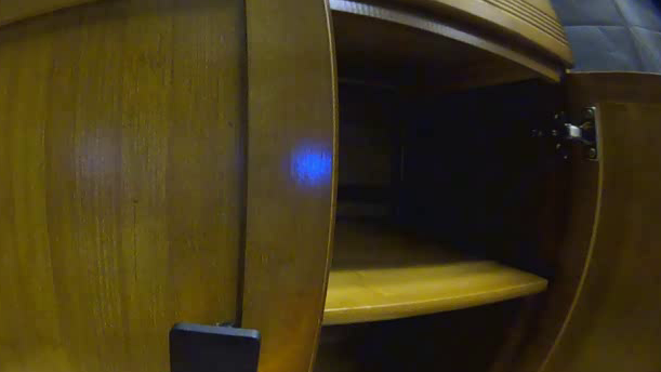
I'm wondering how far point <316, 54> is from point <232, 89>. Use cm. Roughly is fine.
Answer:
Best guess: 4 centimeters.
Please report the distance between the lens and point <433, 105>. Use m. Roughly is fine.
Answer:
Maybe 0.49 meters.
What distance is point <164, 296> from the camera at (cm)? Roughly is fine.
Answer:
Its depth is about 14 centimeters.
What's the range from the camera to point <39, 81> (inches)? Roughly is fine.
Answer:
That's 5 inches.
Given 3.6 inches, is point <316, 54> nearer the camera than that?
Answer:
no
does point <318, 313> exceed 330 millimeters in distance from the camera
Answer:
no
